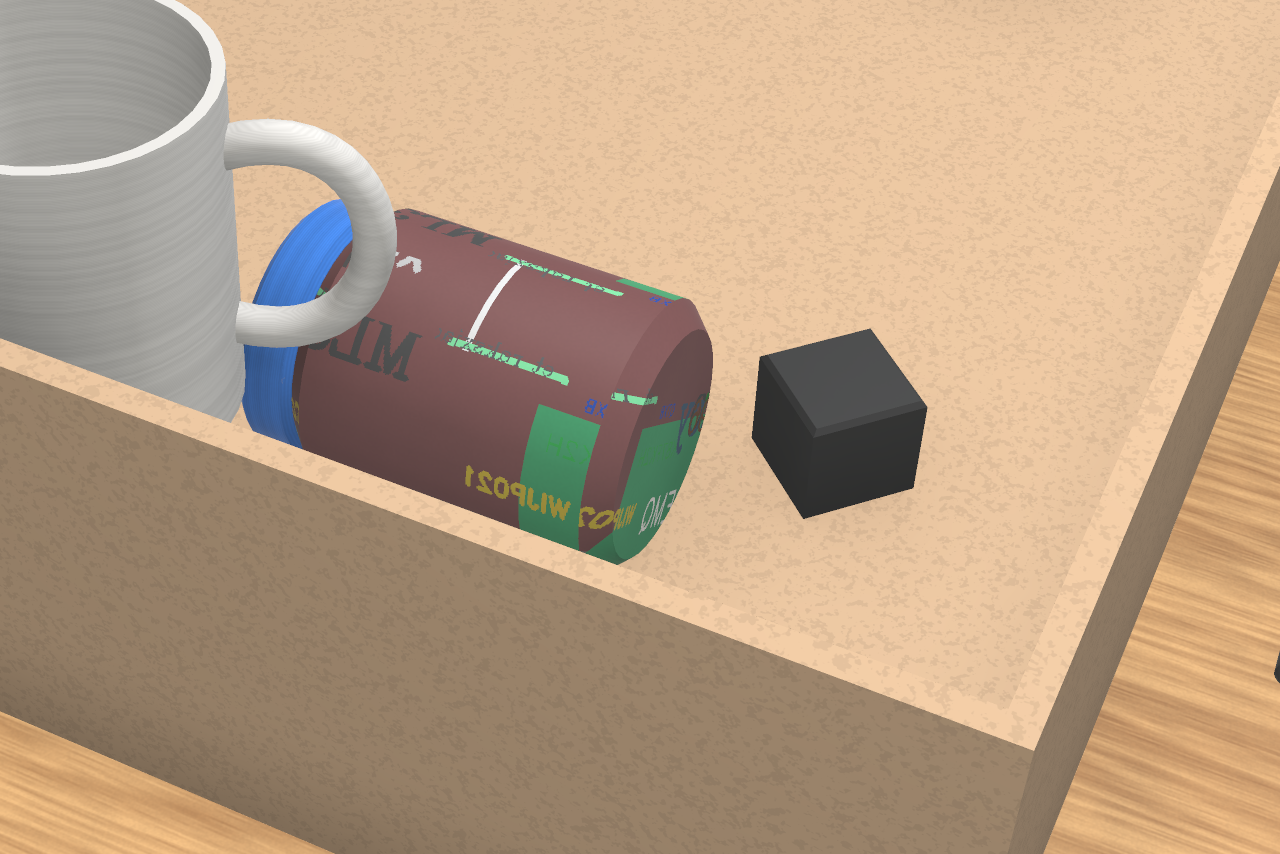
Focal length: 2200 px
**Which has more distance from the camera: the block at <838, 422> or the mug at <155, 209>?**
The block is farther.

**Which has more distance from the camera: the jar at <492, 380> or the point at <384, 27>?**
The point at <384, 27> is farther.

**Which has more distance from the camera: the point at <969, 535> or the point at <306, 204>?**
The point at <306, 204> is farther.

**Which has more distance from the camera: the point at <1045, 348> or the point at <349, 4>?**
The point at <349, 4> is farther.

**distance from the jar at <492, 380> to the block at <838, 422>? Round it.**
Estimated: 9 centimetres.

